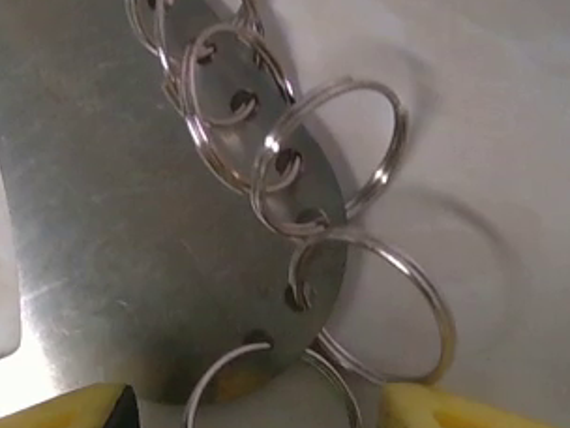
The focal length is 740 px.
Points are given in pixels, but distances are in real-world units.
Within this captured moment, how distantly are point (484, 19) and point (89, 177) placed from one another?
6.0 centimetres

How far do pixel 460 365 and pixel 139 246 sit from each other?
0.05 m

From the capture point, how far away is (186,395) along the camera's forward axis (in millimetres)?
102

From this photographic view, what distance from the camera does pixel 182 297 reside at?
0.10m

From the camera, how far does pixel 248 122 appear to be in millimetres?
103

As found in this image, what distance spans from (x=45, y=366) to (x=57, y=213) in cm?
2.1

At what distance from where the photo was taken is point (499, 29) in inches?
3.99

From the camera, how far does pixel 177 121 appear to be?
0.10 metres

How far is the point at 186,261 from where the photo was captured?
10.3 cm

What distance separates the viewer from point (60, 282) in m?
0.10

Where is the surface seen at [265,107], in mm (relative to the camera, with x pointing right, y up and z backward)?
(-3, 15, -103)

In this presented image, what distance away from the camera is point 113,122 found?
105 mm

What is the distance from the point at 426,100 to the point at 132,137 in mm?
42

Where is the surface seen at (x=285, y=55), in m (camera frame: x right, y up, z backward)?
(0.000, 0.023, -0.103)

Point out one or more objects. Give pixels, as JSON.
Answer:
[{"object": "keyring", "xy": [195, 98]}]
